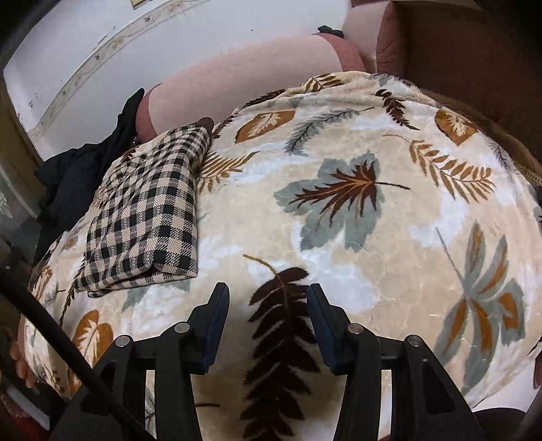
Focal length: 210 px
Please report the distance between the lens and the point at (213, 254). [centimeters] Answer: Around 21.7cm.
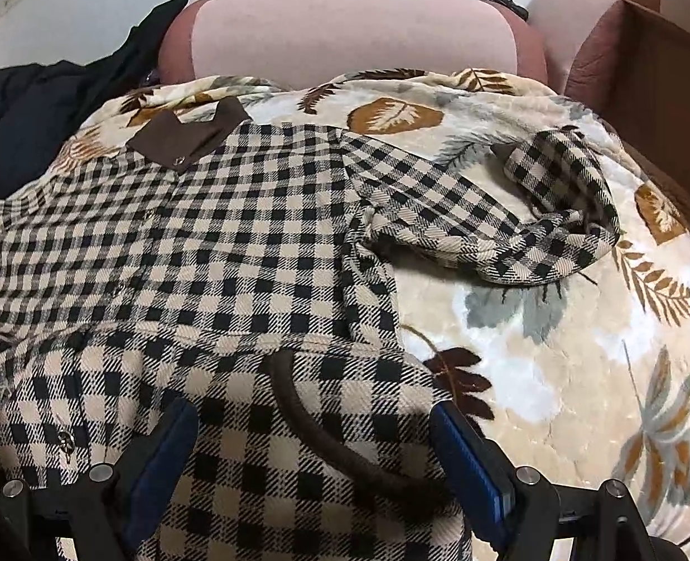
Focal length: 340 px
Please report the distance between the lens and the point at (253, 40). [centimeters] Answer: Around 50.8cm.
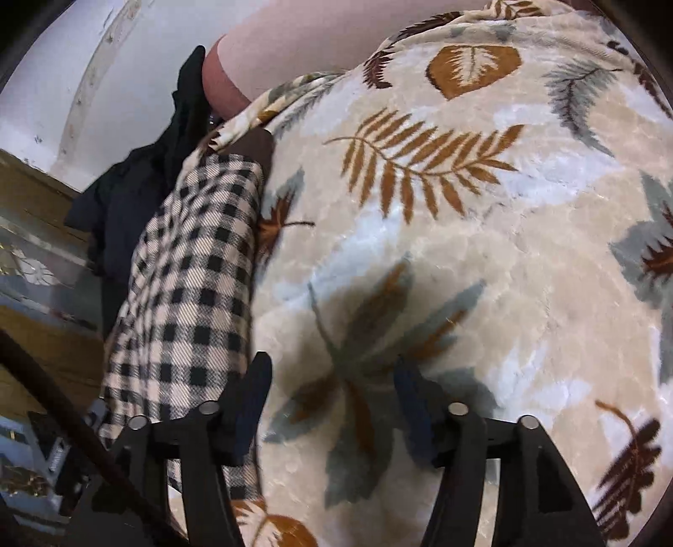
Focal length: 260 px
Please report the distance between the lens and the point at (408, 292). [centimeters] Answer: Around 14.8cm.
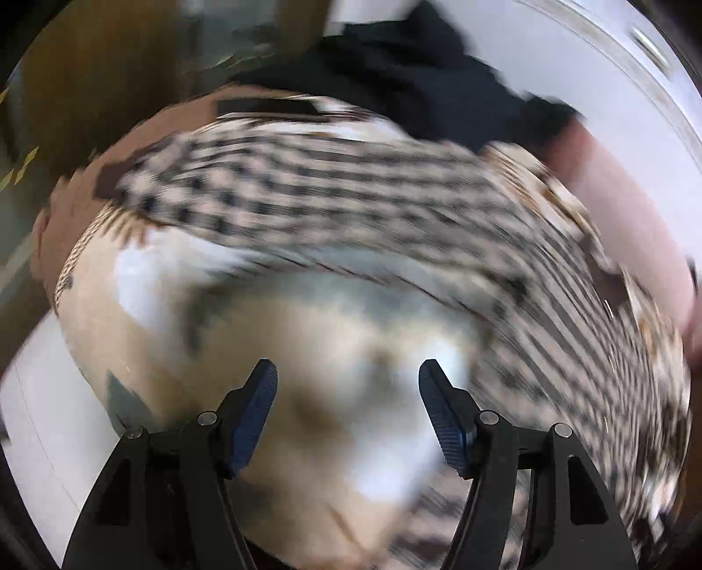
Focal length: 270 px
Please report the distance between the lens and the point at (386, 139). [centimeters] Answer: Around 32.3cm.
